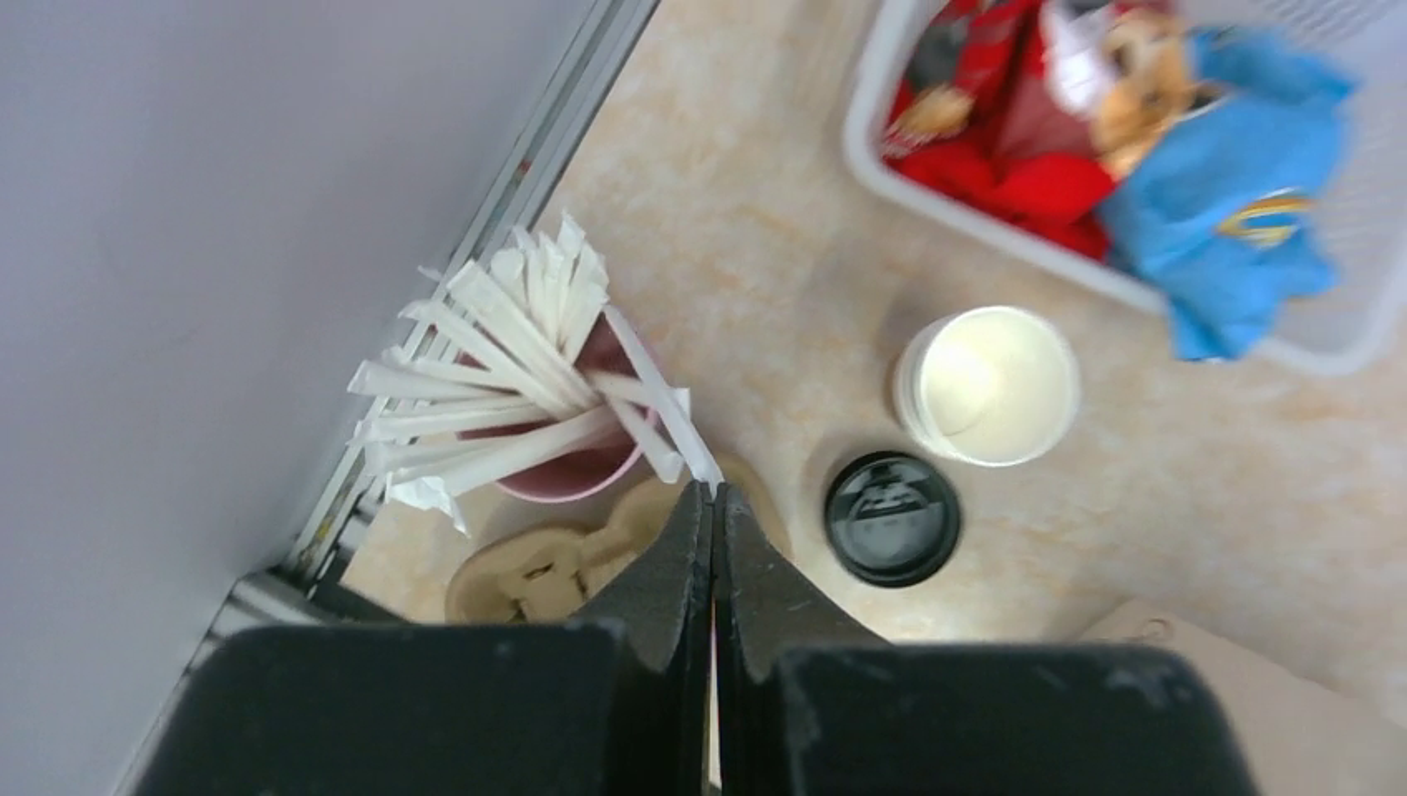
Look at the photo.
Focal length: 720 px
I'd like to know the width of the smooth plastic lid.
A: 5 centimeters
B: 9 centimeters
B

